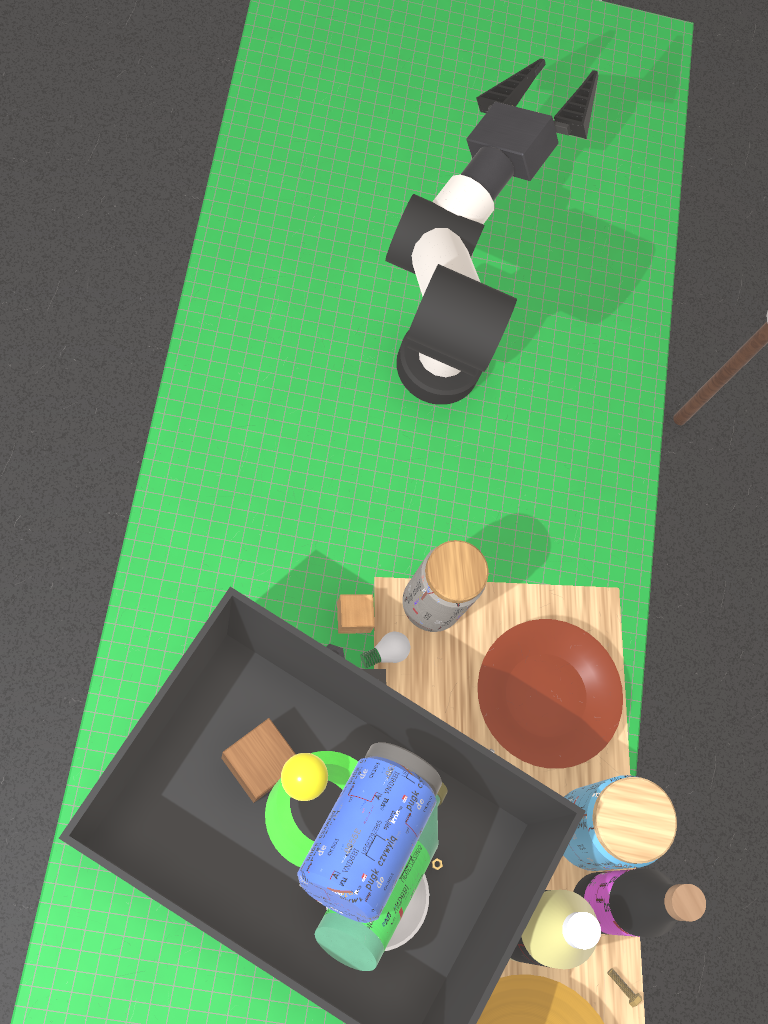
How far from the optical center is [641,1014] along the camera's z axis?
118.5 centimetres

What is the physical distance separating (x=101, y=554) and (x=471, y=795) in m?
1.170

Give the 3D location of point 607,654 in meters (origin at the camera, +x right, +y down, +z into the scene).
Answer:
(0.240, 0.153, 1.275)

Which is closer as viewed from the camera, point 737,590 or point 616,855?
point 616,855

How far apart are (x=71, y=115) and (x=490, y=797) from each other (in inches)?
72.94

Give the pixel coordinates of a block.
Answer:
[258, 759]

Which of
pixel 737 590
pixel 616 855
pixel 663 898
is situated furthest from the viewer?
pixel 737 590

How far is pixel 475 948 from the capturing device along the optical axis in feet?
3.688

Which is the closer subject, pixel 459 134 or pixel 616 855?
pixel 616 855

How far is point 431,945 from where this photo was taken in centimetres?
117.2

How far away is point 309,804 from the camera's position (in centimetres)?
119.6

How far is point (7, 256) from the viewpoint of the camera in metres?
2.355

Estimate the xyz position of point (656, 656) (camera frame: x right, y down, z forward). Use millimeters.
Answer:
(528, 280, 2302)

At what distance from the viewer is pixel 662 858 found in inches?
85.87

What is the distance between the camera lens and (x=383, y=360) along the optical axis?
4.485 feet

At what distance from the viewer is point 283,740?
1158mm

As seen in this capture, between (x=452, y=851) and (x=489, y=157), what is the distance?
717 mm

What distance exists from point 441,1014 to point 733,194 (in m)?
2.099
